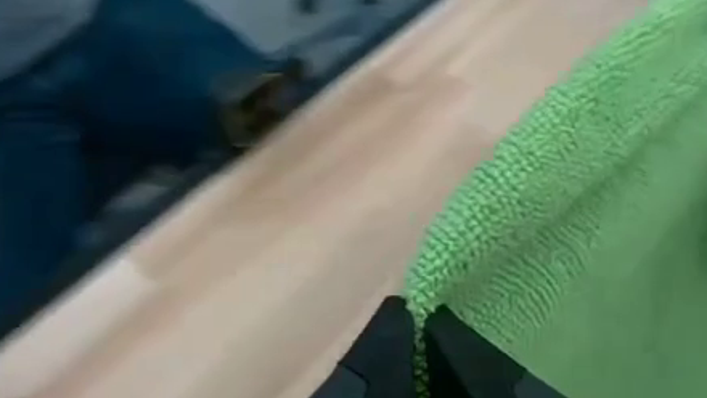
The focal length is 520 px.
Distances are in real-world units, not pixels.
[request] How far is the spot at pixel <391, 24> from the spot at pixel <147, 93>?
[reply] Close to 17.1 inches.
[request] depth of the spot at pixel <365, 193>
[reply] 14.3 inches, roughly.
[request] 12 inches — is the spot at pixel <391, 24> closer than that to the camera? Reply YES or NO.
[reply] NO
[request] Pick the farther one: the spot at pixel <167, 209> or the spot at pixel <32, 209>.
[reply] That would be the spot at pixel <32, 209>.
